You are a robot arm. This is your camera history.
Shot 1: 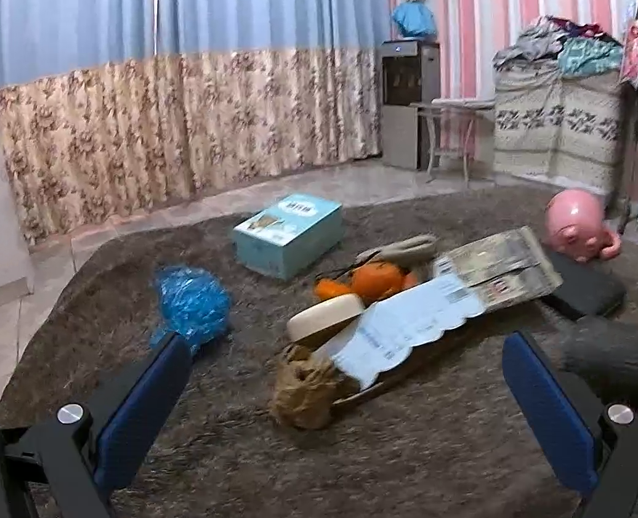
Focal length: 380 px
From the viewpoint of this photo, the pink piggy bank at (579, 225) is 354 mm away.
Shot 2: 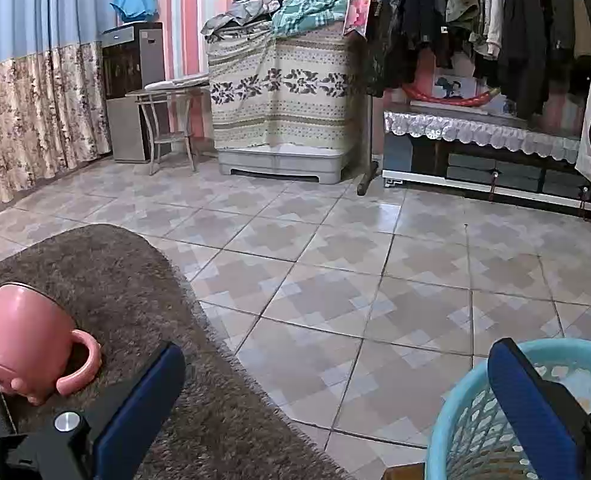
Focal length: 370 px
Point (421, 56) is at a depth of 1810 mm.
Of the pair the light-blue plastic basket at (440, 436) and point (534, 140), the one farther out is point (534, 140).
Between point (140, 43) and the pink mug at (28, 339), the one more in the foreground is the pink mug at (28, 339).
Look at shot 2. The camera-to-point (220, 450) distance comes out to 197 mm.
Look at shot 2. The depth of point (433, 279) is 1185 mm.
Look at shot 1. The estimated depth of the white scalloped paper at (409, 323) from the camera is 270 mm.
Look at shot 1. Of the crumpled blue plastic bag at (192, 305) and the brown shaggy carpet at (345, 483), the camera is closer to the brown shaggy carpet.
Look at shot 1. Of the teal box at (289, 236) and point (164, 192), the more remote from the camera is point (164, 192).
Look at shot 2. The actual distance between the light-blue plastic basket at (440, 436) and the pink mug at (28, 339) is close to 283 mm.
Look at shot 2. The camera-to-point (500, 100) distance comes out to 1765 mm.
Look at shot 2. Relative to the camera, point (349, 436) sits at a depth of 704 mm.
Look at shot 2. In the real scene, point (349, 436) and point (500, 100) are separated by 1913 mm, point to point.
